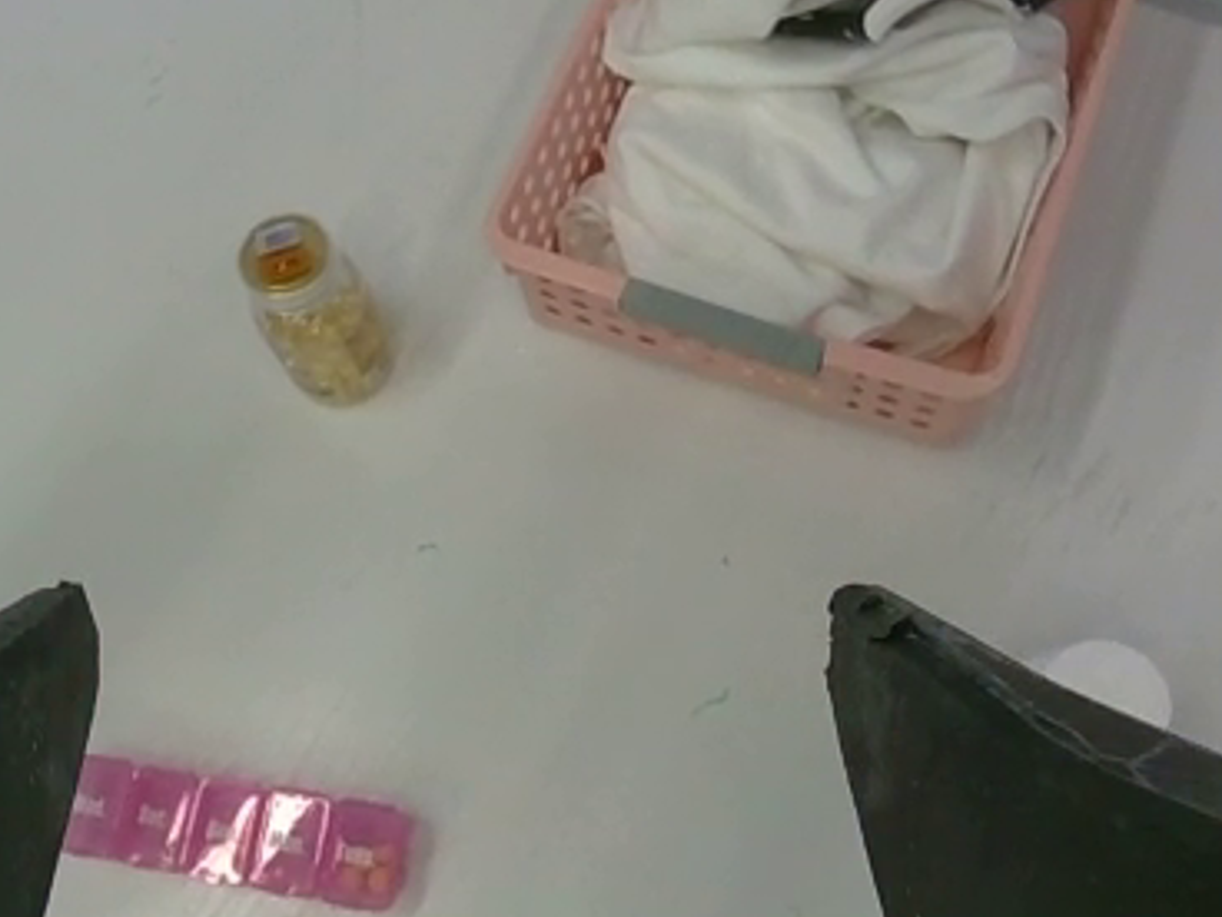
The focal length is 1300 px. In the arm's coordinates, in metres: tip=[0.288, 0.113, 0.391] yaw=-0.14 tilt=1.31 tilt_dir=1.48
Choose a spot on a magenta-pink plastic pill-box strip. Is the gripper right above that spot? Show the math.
Magenta-pink plastic pill-box strip: at (154, 818)
Where the gripper would land: (630, 907)
Offset right in the picture: about -0.184 m
Offset up in the picture: about 0.034 m
Picture right, in the arm's axes = (cos(yaw), sin(yaw)) = (cos(-0.14), sin(-0.14)) = (0.990, -0.140)
Picture up, in the arm's axes = (-sin(yaw), cos(yaw)) = (0.140, 0.990)
Move = offset right * picture right + offset up * picture up = -0.184 * (0.990, -0.140) + 0.034 * (0.140, 0.990) = (-0.177, 0.059) m
Target = tip + move = (0.288, 0.113) + (-0.177, 0.059) = (0.111, 0.172) m
Length of the move = sqrt((-0.177)^2 + 0.059^2) = 0.187 m
Lined up (within 0.02 m)? 0.187 >= 0.02, so no
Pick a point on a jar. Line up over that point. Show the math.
Jar: at (317, 313)
Where the gripper would land: (630, 907)
Offset right in the picture: about -0.111 m
Offset up in the picture: about 0.223 m
Picture right, in the arm's axes = (cos(yaw), sin(yaw)) = (cos(-0.14), sin(-0.14)) = (0.990, -0.140)
Picture up, in the arm's axes = (-sin(yaw), cos(yaw)) = (0.140, 0.990)
Move = offset right * picture right + offset up * picture up = -0.111 * (0.990, -0.140) + 0.223 * (0.140, 0.990) = (-0.079, 0.236) m
Target = tip + move = (0.288, 0.113) + (-0.079, 0.236) = (0.209, 0.349) m
Length of the move = sqrt((-0.079)^2 + 0.236^2) = 0.249 m
Already lined up (within 0.02 m)? 0.249 >= 0.02, so no
